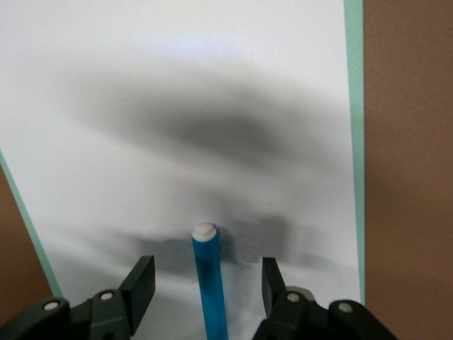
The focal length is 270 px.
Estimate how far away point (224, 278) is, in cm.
18.8
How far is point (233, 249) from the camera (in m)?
0.181
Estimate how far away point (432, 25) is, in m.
0.141
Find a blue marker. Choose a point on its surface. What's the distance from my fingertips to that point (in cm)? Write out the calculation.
Where the fingertips would meet: at (210, 271), depth: about 16.4 cm
Blue marker: at (205, 235), depth: about 16.8 cm
Ahead = object depth - fingertip depth = 16.8 - 16.4 = 0.4 cm
Right of the fingertips: about -0.3 cm
Down from the fingertips: about -2.0 cm
Distance = sqrt(ahead^2 + right^2 + down^2) = sqrt(0.4^2 + (-0.3)^2 + (-2.0)^2) = 2.1 cm
